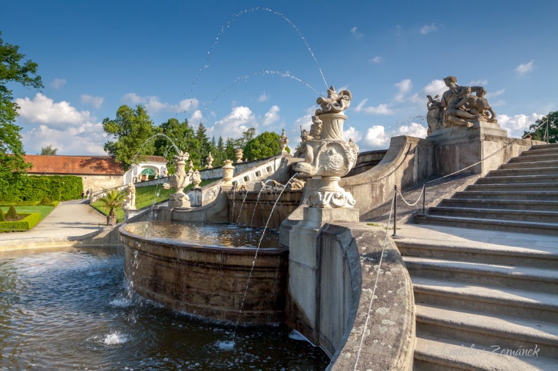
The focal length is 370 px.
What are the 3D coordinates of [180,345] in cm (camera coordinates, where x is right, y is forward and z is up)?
(-149, 555, -243)

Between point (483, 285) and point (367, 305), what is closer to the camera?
point (367, 305)

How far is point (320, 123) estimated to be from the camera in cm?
1091

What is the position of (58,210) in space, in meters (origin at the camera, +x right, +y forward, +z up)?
(-21.45, 35.56, -2.41)

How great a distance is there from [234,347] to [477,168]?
7705 millimetres

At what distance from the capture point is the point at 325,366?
4.81 metres

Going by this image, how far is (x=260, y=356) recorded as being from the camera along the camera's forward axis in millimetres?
5152

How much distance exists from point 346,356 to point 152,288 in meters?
5.75

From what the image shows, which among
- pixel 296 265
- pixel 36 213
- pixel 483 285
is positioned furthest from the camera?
pixel 36 213

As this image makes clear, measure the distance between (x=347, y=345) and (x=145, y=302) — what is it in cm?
583

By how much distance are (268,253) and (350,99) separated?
2864 millimetres

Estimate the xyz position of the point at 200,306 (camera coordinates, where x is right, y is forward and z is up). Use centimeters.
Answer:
(-142, 667, -221)

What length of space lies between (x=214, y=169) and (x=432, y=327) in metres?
33.3

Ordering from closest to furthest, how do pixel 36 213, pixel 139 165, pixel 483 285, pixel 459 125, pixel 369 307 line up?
pixel 369 307 < pixel 483 285 < pixel 459 125 < pixel 36 213 < pixel 139 165

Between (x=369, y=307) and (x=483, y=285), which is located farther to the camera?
(x=483, y=285)

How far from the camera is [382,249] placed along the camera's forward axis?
409 centimetres

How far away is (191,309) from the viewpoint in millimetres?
6750

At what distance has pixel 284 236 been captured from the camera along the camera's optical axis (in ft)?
23.0

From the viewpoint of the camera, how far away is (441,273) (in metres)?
4.43

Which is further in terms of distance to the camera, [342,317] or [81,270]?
[81,270]

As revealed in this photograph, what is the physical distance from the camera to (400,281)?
11.7ft

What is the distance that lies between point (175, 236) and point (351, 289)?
20.3ft

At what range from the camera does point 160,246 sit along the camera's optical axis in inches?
285
